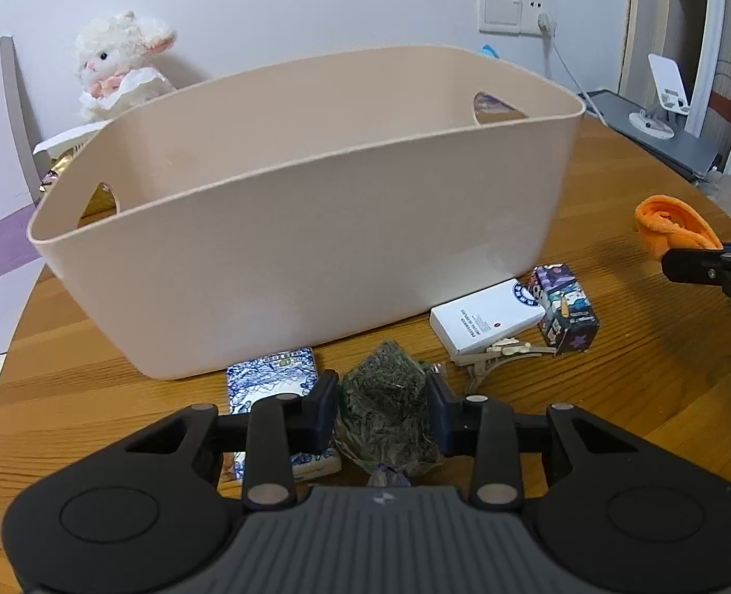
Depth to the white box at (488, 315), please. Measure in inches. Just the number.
8
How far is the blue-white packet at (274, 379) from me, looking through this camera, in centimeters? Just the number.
18
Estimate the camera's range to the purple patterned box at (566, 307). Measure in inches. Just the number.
8
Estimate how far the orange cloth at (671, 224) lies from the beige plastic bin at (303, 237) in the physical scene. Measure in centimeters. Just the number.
20
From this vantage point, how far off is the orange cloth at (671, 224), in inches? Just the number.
7
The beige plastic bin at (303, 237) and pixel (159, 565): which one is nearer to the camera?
pixel (159, 565)
